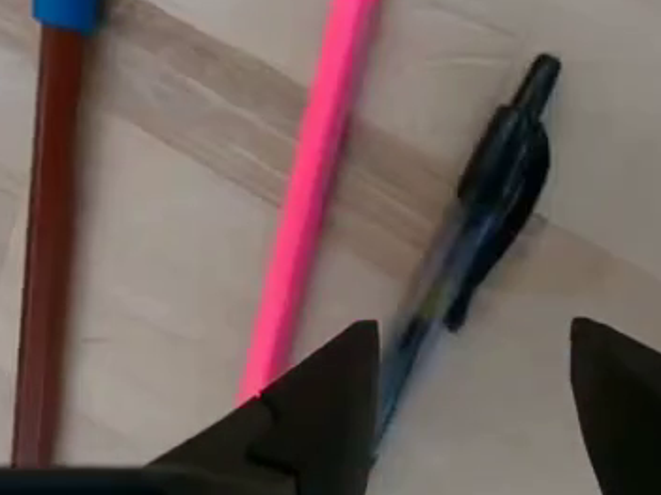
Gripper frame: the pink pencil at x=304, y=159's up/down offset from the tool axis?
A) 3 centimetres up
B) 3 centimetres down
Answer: A
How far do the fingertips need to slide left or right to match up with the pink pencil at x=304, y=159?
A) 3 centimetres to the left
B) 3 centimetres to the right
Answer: A
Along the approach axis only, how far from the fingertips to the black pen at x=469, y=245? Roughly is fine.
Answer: 1 centimetre
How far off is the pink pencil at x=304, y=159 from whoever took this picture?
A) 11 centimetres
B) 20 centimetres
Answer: A
